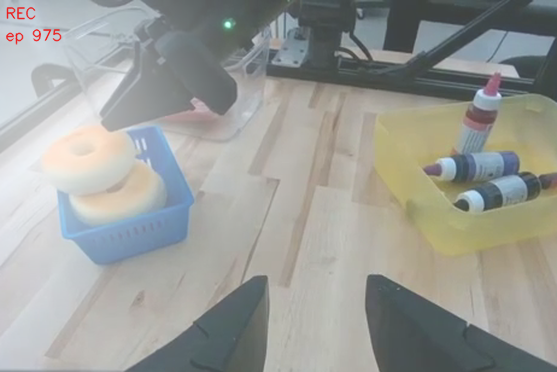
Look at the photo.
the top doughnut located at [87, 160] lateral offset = left 18.5cm
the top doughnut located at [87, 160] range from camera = 34.4cm
